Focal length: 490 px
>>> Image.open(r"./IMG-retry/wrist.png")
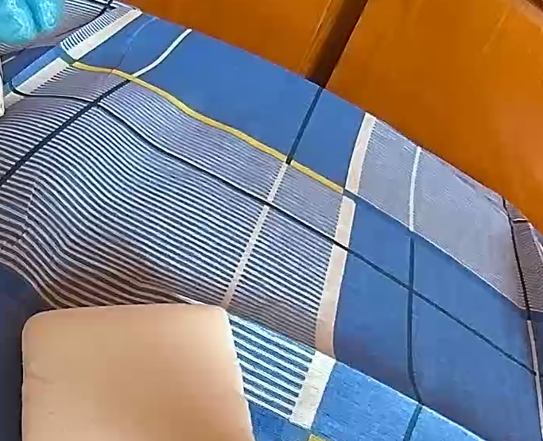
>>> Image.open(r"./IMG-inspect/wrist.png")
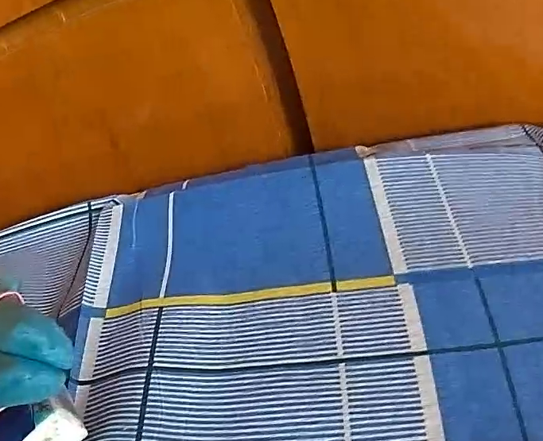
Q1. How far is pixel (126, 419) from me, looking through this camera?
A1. 8.2 inches.

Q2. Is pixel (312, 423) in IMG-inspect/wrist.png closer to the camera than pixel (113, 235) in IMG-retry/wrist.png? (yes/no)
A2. No.

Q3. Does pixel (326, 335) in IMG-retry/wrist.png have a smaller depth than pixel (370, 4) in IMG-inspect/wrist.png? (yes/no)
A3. Yes.

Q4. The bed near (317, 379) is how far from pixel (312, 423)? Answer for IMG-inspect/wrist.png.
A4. 0.9 inches.

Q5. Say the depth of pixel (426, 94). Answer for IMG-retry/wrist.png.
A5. 14.8 inches.

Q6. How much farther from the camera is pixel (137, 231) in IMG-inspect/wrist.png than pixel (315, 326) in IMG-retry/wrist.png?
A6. 5.1 inches.

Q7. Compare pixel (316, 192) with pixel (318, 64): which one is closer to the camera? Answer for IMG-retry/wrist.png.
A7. Pixel (316, 192).

